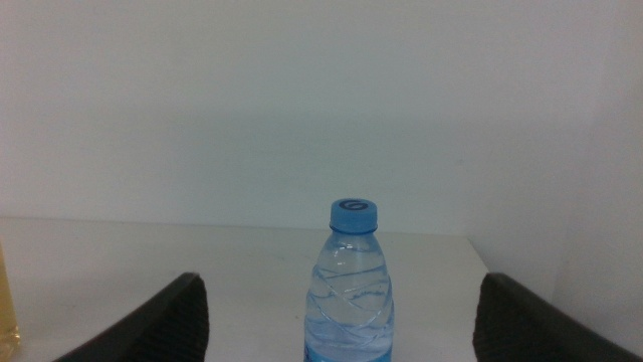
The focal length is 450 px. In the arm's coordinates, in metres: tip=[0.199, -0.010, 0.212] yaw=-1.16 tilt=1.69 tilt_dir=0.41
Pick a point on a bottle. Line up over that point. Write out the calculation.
Bottle: at (349, 298)
Going straight down, the gripper lands: below the picture
Gap right in the picture ≈ 0.011 m
Gap up in the picture ≈ 0.165 m
Picture right, in the arm's axes = (cos(yaw), sin(yaw)) = (cos(-1.16), sin(-1.16)) = (0.399, -0.917)
Picture up, in the arm's axes = (-sin(yaw), cos(yaw)) = (0.917, 0.399)
Move = gap right · picture right + gap up · picture up = 0.011 · (0.399, -0.917) + 0.165 · (0.917, 0.399) = (0.156, 0.056) m
Target = tip + move = (0.199, -0.010) + (0.156, 0.056) = (0.355, 0.046) m
Length of the move = √(0.156² + 0.056²) = 0.166 m
Lined up already (within 0.02 m)? 0.166 ≥ 0.02, so no
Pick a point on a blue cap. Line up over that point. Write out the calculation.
Blue cap: at (354, 211)
Going straight down, the gripper lands: below the picture
Gap right in the picture ≈ 0.014 m
Gap up in the picture ≈ 0.178 m
Picture right, in the arm's axes = (cos(yaw), sin(yaw)) = (cos(-1.16), sin(-1.16)) = (0.399, -0.917)
Picture up, in the arm's axes = (-sin(yaw), cos(yaw)) = (0.917, 0.399)
Move = gap right · picture right + gap up · picture up = 0.014 · (0.399, -0.917) + 0.178 · (0.917, 0.399) = (0.169, 0.058) m
Target = tip + move = (0.199, -0.010) + (0.169, 0.058) = (0.368, 0.048) m
Length of the move = √(0.169² + 0.058²) = 0.179 m
Lined up already (within 0.02 m)? 0.179 ≥ 0.02, so no
